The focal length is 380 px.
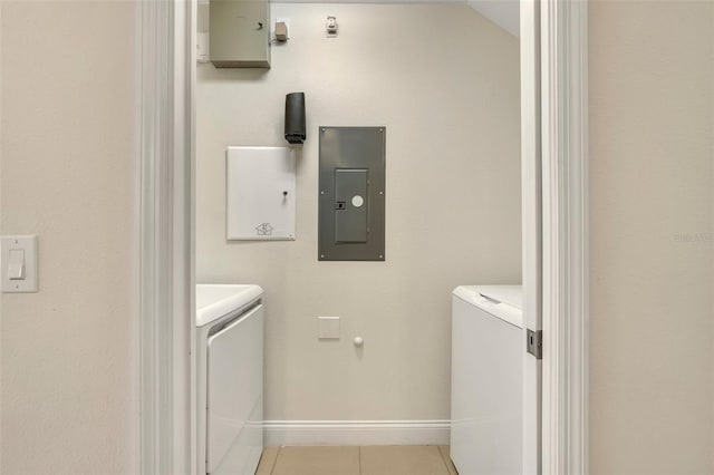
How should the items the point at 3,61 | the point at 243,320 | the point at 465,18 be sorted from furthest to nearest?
the point at 465,18, the point at 243,320, the point at 3,61

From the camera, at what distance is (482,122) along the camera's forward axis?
6.49 feet

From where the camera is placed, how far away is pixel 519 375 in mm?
1108

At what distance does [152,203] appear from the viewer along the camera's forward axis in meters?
0.72

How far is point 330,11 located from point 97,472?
2070 millimetres

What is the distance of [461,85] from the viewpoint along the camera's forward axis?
1971mm

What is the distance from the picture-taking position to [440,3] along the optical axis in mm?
1955

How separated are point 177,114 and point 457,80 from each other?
5.27 ft

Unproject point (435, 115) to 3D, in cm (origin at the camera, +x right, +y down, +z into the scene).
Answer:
(41, -64, 197)

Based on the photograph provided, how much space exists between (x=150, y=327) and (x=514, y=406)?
1.02m

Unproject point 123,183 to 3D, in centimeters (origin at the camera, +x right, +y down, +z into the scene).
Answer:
(-46, -11, 73)

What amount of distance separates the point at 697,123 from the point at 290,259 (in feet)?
5.32

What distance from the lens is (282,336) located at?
1954 mm

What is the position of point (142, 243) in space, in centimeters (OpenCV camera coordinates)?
(-41, 1, 72)

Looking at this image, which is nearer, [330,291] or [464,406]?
[464,406]

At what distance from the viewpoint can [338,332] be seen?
6.43ft

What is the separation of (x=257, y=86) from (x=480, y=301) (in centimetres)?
152

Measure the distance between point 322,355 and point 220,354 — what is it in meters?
0.83

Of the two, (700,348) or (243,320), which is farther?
(243,320)

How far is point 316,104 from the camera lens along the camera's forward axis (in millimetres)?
1963

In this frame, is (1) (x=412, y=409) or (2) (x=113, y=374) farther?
(1) (x=412, y=409)

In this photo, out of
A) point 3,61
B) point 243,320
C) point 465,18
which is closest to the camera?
point 3,61

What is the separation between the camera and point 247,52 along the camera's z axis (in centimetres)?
185
